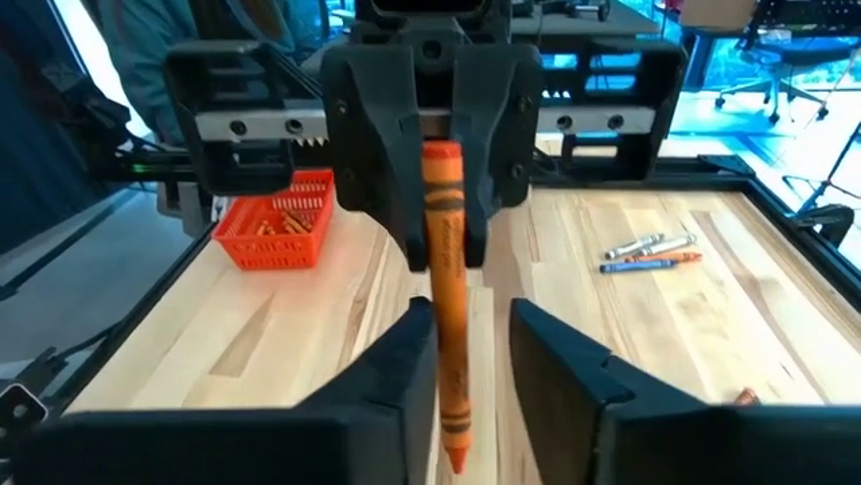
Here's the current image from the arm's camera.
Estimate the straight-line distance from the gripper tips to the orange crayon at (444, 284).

Around 1.5 cm

